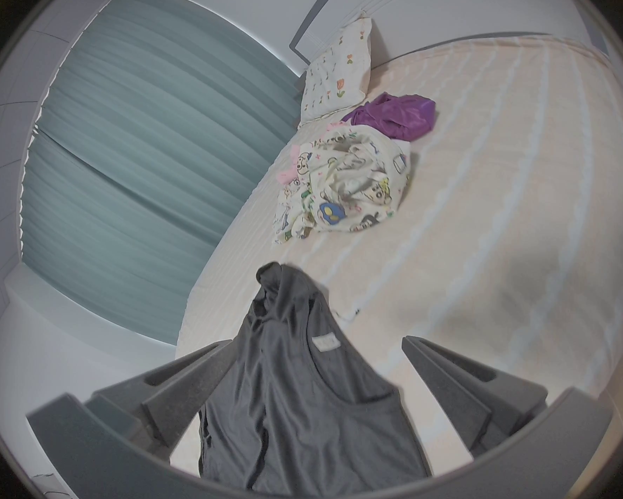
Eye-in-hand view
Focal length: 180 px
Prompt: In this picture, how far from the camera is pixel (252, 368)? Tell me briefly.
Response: Roughly 301 millimetres from the viewpoint.

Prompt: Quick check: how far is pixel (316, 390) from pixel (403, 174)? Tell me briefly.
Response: It's about 309 millimetres.

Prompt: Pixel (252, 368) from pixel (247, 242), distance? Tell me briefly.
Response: approx 478 millimetres

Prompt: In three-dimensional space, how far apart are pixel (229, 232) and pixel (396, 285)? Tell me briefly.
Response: I get 1138 millimetres.

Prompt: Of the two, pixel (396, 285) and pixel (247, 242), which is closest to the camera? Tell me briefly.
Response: Pixel (396, 285) sits closer.

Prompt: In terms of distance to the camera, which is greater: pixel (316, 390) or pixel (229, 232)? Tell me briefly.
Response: Pixel (229, 232) is the farther one.

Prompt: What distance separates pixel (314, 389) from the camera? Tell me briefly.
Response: 199 millimetres from the camera.

